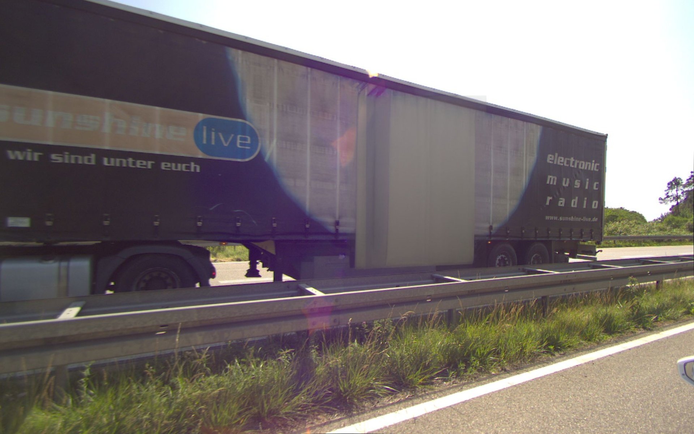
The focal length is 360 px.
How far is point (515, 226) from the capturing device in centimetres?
843

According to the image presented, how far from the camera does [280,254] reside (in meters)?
5.66

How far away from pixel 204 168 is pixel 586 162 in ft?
32.7

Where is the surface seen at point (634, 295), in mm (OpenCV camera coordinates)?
(4559, 1162, 5692)

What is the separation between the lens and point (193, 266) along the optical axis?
16.4 ft

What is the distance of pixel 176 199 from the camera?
4833 millimetres

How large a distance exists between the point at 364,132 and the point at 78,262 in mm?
4532

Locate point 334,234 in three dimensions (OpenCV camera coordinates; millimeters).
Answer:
(-251, 241, 6059)

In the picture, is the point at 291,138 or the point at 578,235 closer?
the point at 291,138

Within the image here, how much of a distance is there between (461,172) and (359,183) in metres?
2.55

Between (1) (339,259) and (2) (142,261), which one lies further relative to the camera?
(1) (339,259)

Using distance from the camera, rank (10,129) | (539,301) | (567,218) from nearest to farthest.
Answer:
(10,129) → (539,301) → (567,218)

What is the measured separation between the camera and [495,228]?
809 cm

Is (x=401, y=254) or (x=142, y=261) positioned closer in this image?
(x=142, y=261)

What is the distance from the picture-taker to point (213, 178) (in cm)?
504

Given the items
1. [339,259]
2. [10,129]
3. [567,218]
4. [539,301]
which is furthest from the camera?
[567,218]

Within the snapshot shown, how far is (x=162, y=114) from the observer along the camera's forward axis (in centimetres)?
472

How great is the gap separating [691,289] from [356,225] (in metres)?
6.81

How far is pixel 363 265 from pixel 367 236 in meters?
0.77

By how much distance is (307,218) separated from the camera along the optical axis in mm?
5726

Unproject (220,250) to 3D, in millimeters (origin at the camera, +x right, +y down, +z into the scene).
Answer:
(-1945, 448, 5365)

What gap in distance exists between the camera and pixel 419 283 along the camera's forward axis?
388 cm

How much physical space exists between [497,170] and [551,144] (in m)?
2.10
